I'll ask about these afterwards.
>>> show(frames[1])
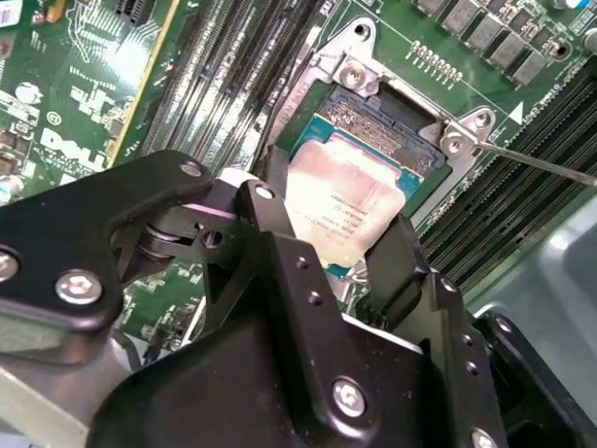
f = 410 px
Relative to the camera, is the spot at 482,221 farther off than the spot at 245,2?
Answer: yes
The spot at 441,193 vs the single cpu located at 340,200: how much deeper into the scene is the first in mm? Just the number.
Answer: 25
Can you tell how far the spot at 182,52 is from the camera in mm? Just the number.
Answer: 139
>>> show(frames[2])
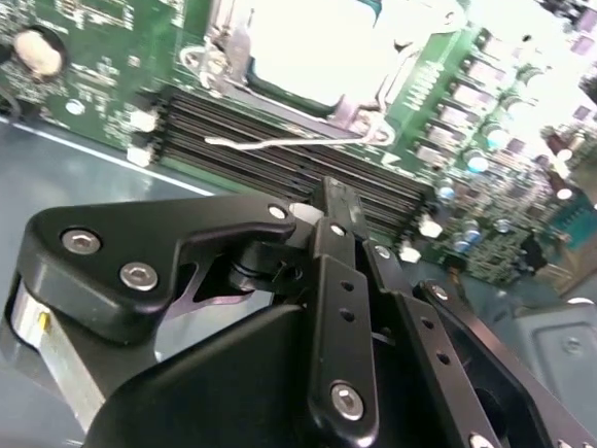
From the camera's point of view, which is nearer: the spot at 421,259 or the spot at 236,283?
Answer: spot at 236,283
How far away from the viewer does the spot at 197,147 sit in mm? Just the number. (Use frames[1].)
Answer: 159
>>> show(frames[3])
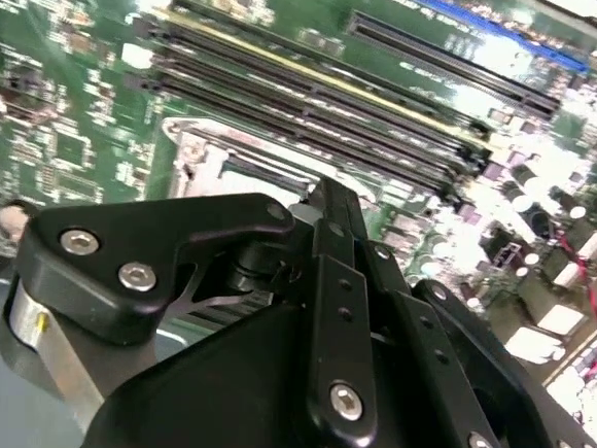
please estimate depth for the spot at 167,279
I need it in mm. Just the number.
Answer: 74
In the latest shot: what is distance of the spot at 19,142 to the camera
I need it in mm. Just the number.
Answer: 196
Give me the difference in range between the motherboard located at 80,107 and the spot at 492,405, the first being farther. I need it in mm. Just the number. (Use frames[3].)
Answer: 92
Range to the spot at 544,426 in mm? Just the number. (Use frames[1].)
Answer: 87
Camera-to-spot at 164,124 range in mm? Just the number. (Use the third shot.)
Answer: 185
